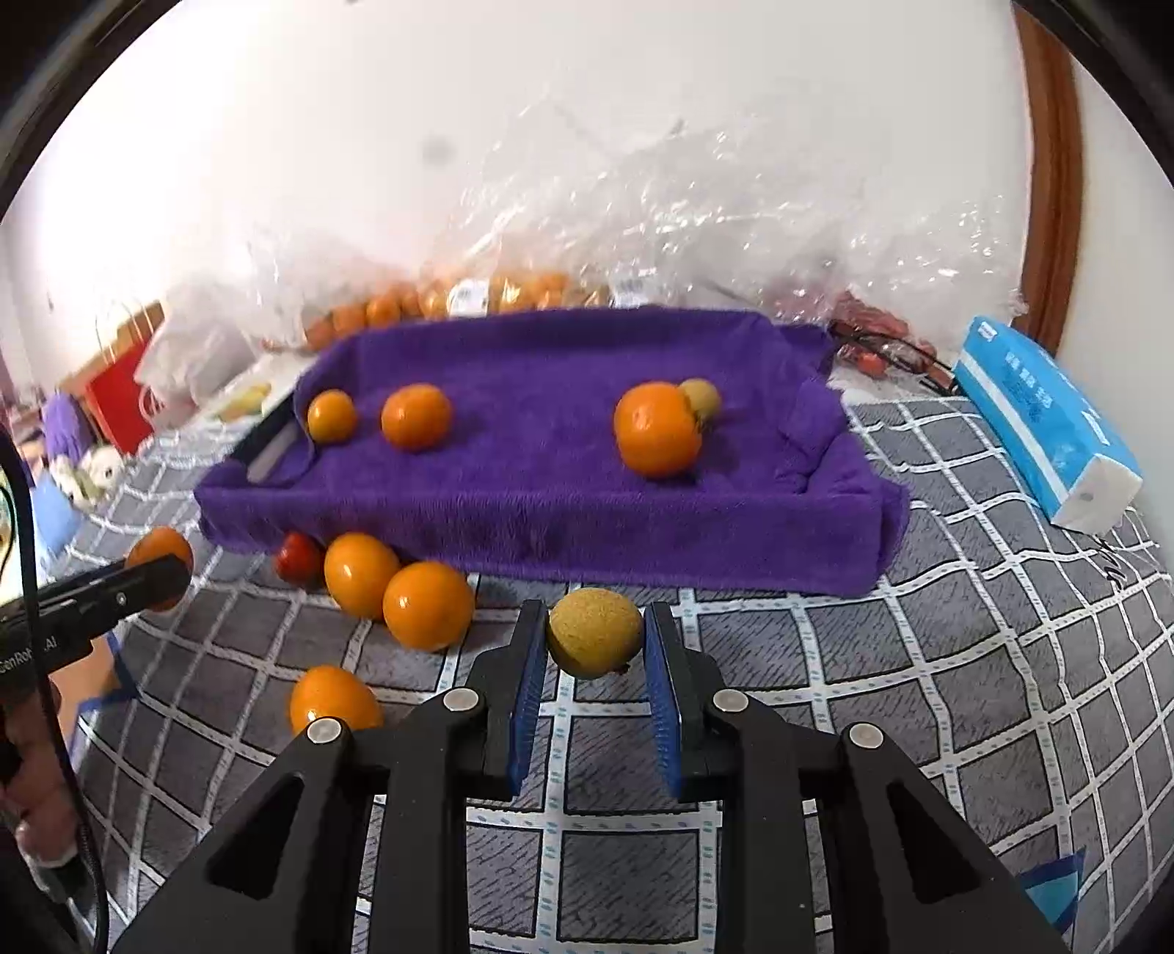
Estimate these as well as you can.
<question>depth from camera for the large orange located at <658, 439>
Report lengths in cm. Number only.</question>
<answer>18.7</answer>
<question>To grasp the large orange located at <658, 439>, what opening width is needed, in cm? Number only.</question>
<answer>3.5</answer>
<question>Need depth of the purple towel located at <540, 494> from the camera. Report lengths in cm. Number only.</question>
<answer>15.6</answer>
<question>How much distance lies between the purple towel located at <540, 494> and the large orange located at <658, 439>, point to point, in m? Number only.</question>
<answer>0.060</answer>
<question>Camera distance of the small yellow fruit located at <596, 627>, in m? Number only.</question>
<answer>0.108</answer>
